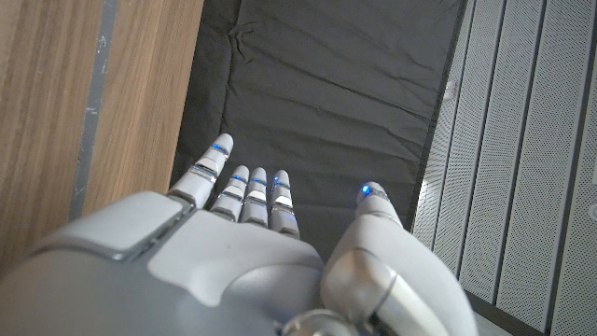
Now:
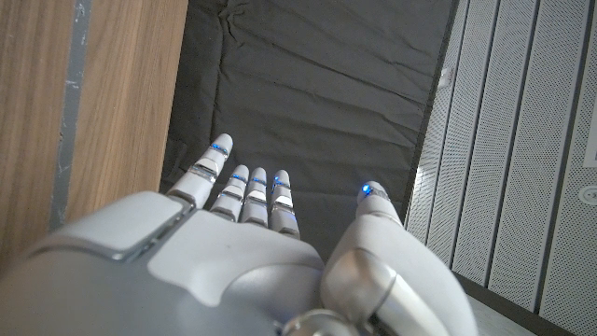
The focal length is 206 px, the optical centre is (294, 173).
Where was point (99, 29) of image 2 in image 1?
[118, 57]
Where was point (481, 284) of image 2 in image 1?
[489, 301]
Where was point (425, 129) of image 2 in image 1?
[430, 143]
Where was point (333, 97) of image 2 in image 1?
[338, 111]
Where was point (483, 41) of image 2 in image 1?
[487, 55]
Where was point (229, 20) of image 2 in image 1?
[237, 37]
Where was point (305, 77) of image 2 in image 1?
[311, 91]
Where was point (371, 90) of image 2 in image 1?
[376, 104]
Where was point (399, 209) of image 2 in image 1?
[403, 222]
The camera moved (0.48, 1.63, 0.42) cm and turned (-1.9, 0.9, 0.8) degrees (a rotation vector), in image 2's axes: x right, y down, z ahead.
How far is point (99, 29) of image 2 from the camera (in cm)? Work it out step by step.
Match in image 1: (118, 57)
Lens distortion: small, but non-square pixels can throw off triangulation
Estimated depth ≈ 21.1 cm
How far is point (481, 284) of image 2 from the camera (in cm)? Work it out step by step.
Match in image 1: (489, 301)
Lens distortion: small, but non-square pixels can throw off triangulation
Estimated depth ≈ 115.0 cm
